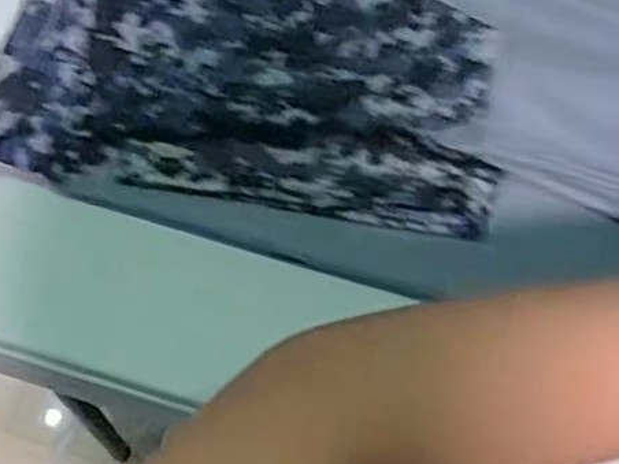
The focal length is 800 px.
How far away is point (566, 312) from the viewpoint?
308 mm

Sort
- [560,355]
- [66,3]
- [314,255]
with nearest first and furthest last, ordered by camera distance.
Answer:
[560,355]
[314,255]
[66,3]

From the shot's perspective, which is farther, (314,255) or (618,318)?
(314,255)

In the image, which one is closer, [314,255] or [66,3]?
[314,255]

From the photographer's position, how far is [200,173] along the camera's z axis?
0.43 m

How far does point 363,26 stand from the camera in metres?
0.46

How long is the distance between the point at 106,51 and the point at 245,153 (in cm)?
10.1

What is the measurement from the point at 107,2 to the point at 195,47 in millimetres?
60

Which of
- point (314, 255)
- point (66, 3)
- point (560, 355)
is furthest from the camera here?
point (66, 3)

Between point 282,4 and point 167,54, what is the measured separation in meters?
0.08

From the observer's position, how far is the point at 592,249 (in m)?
0.49

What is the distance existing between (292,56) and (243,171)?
0.07 metres

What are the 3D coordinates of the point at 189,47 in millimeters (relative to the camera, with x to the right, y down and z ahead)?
(-70, -107, 451)

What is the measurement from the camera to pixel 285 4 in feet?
1.54

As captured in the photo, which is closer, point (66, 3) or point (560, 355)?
point (560, 355)

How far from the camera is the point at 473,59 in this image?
442mm

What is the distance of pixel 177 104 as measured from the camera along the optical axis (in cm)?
43.0

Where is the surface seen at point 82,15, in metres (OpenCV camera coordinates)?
(-0.135, -0.129, 0.458)

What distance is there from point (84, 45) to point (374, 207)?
193mm

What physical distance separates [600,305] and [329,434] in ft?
0.38

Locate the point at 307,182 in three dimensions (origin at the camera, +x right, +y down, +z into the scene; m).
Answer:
(-0.003, -0.027, 0.432)

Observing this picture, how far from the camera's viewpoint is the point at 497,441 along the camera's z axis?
1.004 ft

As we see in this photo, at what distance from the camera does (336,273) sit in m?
0.43
